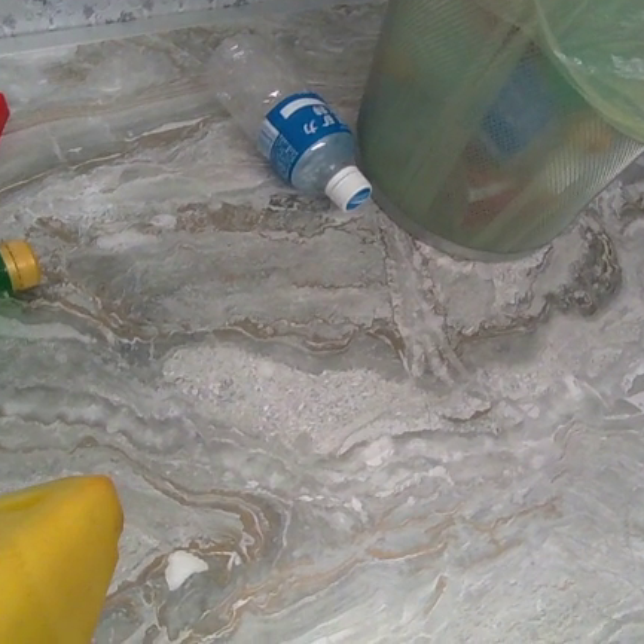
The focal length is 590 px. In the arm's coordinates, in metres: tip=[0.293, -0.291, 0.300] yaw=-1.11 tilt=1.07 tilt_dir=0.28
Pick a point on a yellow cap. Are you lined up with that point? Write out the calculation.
Yellow cap: at (20, 265)
Where the gripper would land, going straight down: (247, 629)
Gap right in the picture ≈ -0.165 m
Gap up in the picture ≈ 0.180 m
Picture right, in the arm's axes = (cos(yaw), sin(yaw)) = (cos(-1.11), sin(-1.11)) = (0.445, -0.896)
Picture up, in the arm's axes = (-sin(yaw), cos(yaw)) = (0.896, 0.445)
Move = gap right × picture right + gap up × picture up = -0.165 × (0.445, -0.896) + 0.180 × (0.896, 0.445) = (0.088, 0.228) m
Goal = tip + move = (0.293, -0.291) + (0.088, 0.228) = (0.381, -0.063) m
Distance to move = √(0.088² + 0.228²) = 0.244 m
Lined up (within 0.02 m)? 0.244 ≥ 0.02, so no
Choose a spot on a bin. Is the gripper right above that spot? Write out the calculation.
Bin: at (498, 109)
Where the gripper would land, going straight down: (247, 629)
Gap right in the picture ≈ 0.094 m
Gap up in the picture ≈ 0.269 m
Picture right, in the arm's axes = (cos(yaw), sin(yaw)) = (cos(-1.11), sin(-1.11)) = (0.445, -0.896)
Picture up, in the arm's axes = (-sin(yaw), cos(yaw)) = (0.896, 0.445)
Move = gap right × picture right + gap up × picture up = 0.094 × (0.445, -0.896) + 0.269 × (0.896, 0.445) = (0.283, 0.035) m
Goal = tip + move = (0.293, -0.291) + (0.283, 0.035) = (0.576, -0.256) m
Distance to move = √(0.283² + 0.035²) = 0.285 m
Lined up (within 0.02 m)? 0.285 ≥ 0.02, so no
